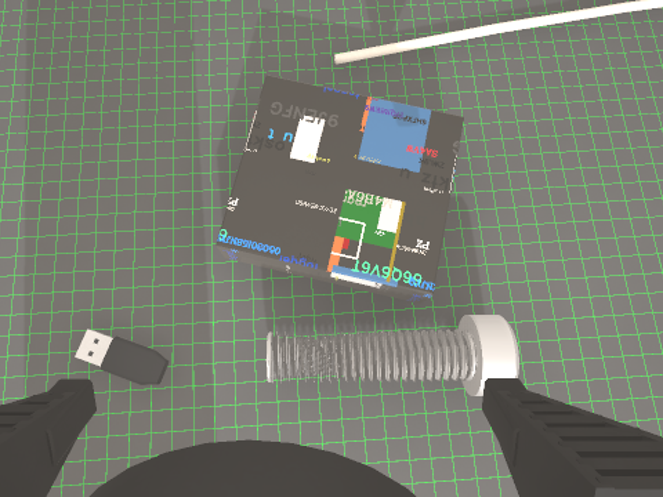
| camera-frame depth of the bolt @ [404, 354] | 183mm. |
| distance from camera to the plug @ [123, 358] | 193mm. |
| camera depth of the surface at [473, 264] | 217mm. |
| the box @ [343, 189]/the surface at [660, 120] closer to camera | The box @ [343, 189]. |
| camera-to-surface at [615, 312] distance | 214mm. |
